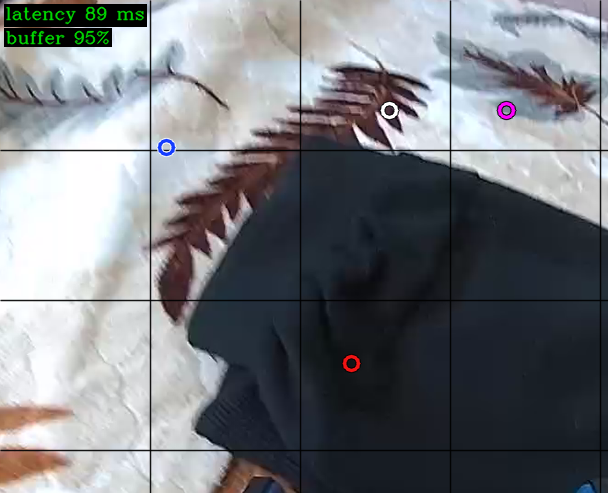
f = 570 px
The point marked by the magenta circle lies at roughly 13.6 inches from the camera.
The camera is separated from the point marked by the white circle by 12.6 inches.
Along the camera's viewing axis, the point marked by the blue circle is 9.9 inches out.
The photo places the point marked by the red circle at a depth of 6.6 inches.
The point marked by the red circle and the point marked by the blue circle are 5.5 inches apart.
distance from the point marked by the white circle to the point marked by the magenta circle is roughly 3.3 inches
